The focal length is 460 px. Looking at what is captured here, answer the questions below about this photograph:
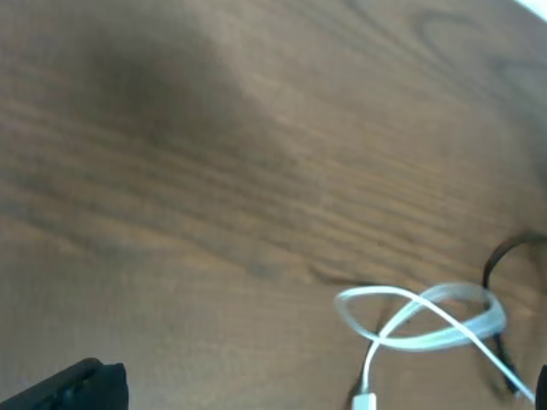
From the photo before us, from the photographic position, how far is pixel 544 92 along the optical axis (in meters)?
0.476

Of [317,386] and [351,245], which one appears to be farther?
[351,245]

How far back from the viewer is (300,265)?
11.72 inches

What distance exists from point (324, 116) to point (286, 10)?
0.273ft

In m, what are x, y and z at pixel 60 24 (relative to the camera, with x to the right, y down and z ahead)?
(-0.115, -0.098, 0.272)

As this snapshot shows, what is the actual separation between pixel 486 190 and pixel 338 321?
0.200 m

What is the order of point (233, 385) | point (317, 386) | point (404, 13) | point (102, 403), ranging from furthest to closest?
point (404, 13)
point (317, 386)
point (233, 385)
point (102, 403)

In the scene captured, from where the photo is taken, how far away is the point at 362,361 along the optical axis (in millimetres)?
299

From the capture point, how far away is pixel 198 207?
0.915ft

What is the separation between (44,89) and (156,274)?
11.3 centimetres

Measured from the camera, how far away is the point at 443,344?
1.088 ft

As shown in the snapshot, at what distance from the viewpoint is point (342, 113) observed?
13.52 inches

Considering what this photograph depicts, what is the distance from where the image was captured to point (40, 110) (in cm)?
25.7

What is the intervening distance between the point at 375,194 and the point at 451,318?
115mm

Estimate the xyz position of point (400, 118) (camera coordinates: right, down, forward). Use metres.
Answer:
(0.104, -0.071, 0.368)

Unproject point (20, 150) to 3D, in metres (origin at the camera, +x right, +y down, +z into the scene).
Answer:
(-0.125, -0.027, 0.248)

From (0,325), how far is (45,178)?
0.073 meters

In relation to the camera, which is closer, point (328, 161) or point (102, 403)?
point (102, 403)

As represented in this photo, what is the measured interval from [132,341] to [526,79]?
1.498 ft

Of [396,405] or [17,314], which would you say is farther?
[396,405]

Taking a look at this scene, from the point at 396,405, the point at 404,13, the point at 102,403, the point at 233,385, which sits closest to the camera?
the point at 102,403

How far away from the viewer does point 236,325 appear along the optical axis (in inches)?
10.64

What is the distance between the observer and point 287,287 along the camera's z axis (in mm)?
290
